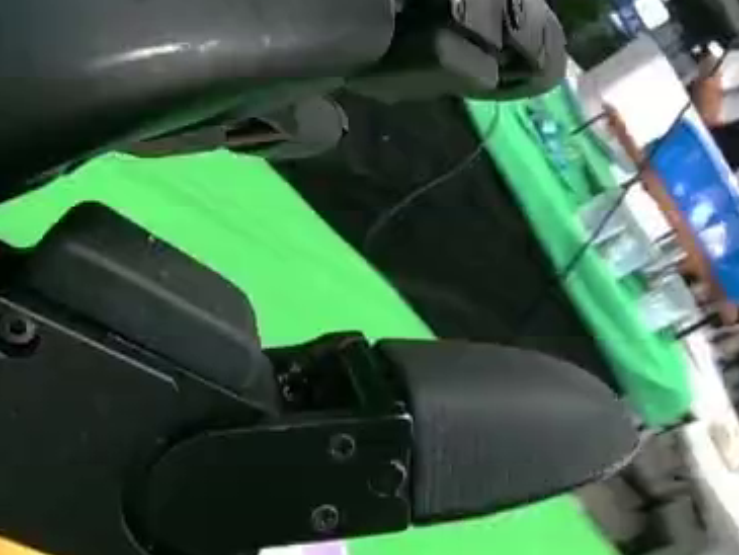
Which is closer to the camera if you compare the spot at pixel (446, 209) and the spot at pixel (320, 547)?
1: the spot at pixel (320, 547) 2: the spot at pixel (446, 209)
1
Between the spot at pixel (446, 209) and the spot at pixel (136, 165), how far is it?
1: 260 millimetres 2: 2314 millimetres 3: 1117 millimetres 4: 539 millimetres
4
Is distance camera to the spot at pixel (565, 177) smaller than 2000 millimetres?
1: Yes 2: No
1
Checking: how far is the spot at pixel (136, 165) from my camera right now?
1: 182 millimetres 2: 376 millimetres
2
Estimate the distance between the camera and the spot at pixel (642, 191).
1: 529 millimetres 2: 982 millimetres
2
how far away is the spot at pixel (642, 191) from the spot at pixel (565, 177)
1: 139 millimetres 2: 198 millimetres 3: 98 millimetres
3
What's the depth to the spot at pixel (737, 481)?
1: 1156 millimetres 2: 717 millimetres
1
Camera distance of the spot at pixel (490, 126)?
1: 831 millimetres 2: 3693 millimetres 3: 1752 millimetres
1
